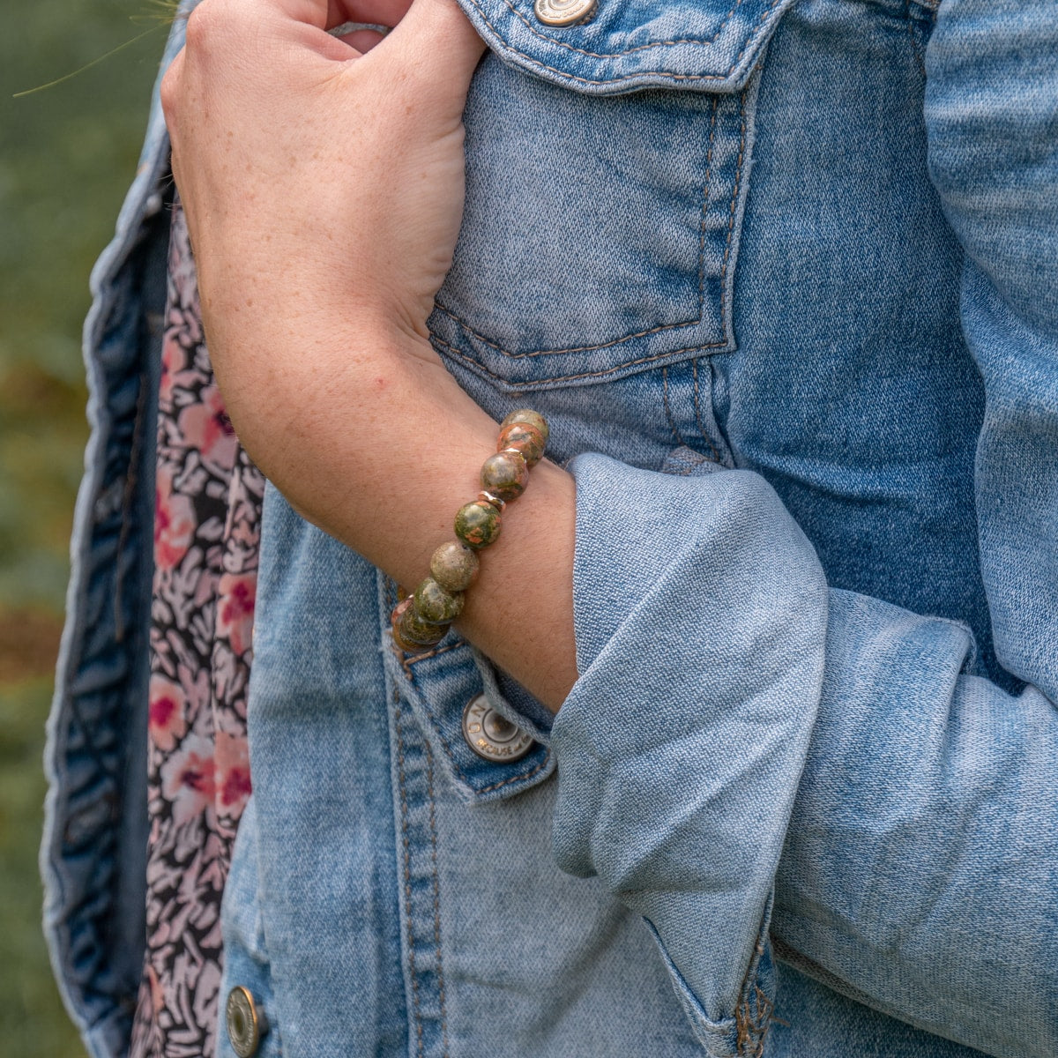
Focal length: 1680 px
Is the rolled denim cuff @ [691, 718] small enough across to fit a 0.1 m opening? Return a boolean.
true

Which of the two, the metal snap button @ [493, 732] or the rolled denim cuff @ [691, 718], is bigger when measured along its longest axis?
the rolled denim cuff

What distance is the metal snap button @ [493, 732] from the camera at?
0.412 m

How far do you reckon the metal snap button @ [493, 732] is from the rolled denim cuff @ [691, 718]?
0.080 m

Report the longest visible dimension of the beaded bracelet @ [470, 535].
0.059 m

